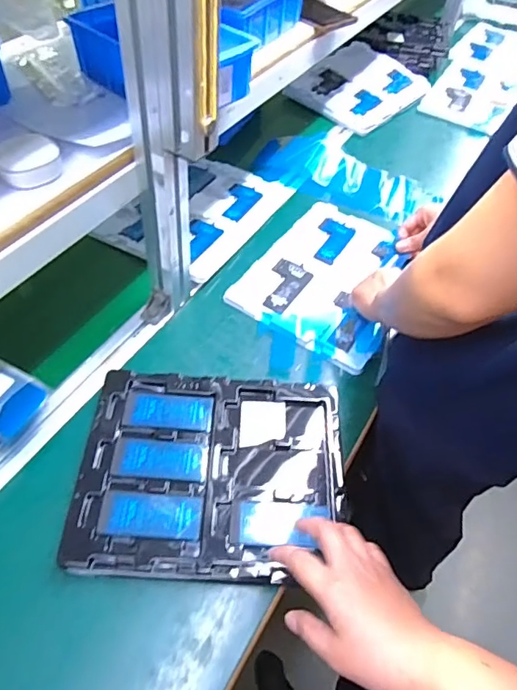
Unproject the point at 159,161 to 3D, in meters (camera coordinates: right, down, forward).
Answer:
(-0.102, -0.190, 0.502)

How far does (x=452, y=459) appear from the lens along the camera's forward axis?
1.886 ft

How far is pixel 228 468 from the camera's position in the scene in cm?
52.9

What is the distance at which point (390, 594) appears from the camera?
0.361 metres

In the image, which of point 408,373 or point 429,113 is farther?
point 429,113

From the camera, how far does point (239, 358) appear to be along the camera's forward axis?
650 mm

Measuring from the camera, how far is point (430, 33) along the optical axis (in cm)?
127.3

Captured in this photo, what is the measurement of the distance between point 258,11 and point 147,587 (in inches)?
27.37

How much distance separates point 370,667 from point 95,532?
279 millimetres

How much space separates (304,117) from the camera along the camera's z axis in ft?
3.894

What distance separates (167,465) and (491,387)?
0.342 metres

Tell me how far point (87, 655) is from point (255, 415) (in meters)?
0.332

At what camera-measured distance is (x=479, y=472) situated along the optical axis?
57.2cm

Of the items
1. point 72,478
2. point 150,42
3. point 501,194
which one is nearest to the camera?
point 501,194

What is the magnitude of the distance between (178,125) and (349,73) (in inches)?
33.08

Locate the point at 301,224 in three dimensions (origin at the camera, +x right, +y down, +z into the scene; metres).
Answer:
(0.071, -0.200, 0.814)

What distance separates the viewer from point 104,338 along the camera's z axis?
2.144 feet

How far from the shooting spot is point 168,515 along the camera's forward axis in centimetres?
49.5

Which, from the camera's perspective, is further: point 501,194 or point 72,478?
point 72,478

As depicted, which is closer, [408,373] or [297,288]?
[408,373]

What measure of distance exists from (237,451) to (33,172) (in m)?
0.350

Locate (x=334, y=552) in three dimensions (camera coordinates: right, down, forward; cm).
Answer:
(6.0, 16.3, 39.0)

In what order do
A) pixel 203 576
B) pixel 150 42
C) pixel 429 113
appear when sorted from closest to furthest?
pixel 150 42 → pixel 203 576 → pixel 429 113
